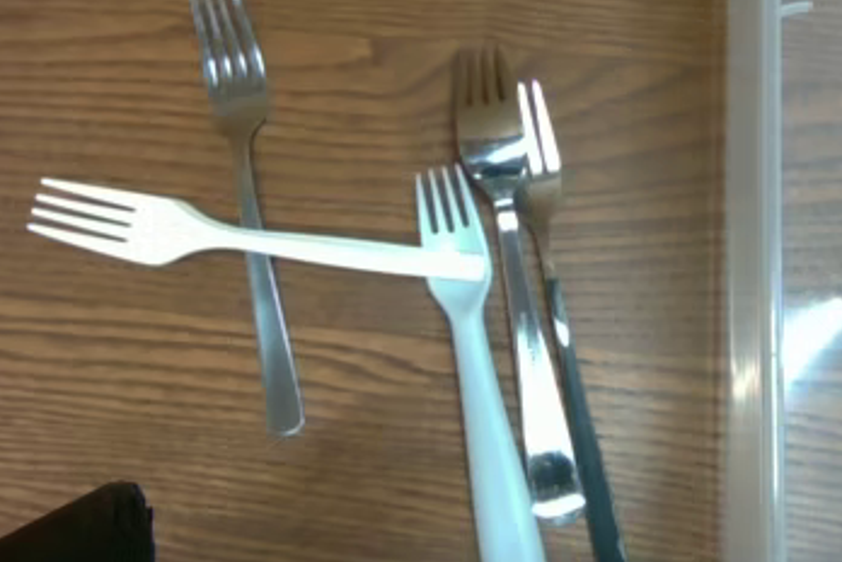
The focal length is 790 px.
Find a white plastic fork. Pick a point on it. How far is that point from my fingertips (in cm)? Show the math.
Where the fingertips would meet: at (531, 523), depth ≈ 9.5 cm
White plastic fork: at (146, 228), depth ≈ 30.5 cm
Ahead = object depth − fingertip depth = 30.5 − 9.5 = 21.0 cm
Right of the fingertips ≈ -15.2 cm
Down from the fingertips ≈ -4.0 cm
Distance = √(ahead² + right² + down²) = √(21.0² + (-15.2)² + (-4.0)²) = 26.2 cm
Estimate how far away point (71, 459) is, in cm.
28.8
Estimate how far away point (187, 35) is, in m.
0.330
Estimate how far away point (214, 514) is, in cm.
28.4
